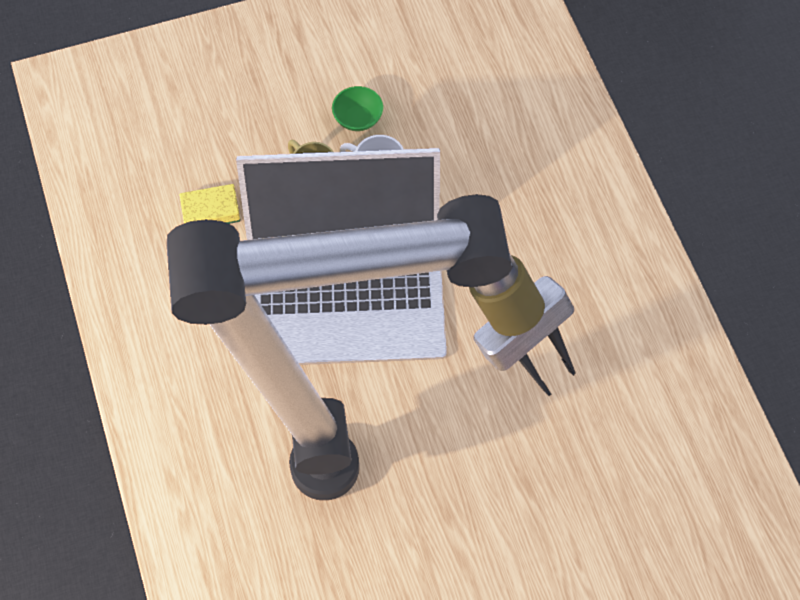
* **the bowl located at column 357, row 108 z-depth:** 2.28m
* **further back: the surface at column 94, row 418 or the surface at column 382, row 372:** the surface at column 94, row 418
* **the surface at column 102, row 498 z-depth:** 2.72m
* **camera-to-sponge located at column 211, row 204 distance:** 2.17m
